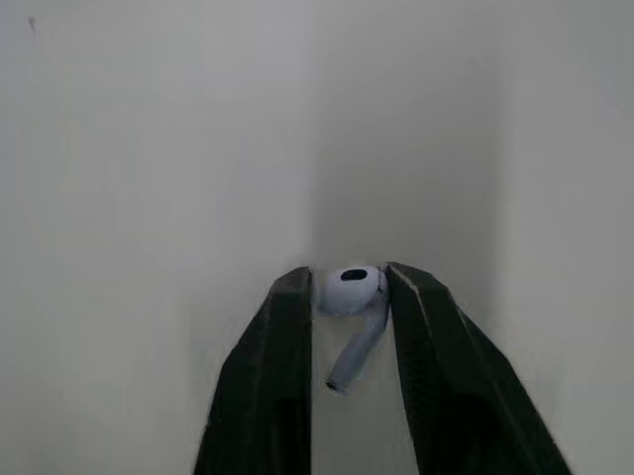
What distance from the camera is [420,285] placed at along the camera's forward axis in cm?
7.9

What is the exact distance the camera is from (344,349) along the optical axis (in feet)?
0.336

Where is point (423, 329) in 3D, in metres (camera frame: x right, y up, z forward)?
(0.020, -0.017, 0.071)

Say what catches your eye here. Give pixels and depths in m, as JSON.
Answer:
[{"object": "white earbud", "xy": [353, 297], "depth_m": 0.095}]

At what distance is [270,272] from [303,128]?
40 millimetres

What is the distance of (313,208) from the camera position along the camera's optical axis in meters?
0.105

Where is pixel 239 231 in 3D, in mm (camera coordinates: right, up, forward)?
(-21, 2, 107)

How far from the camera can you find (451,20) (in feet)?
0.316

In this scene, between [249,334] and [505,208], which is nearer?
[249,334]

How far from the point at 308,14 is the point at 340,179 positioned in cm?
4.2

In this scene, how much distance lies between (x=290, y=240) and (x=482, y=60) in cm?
6.9

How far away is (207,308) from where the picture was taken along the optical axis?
0.111 m

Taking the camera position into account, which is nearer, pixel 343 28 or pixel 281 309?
pixel 281 309

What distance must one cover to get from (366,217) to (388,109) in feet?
0.095

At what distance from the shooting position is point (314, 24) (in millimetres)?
97

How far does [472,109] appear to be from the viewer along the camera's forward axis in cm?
10.1

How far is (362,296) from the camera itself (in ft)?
0.312
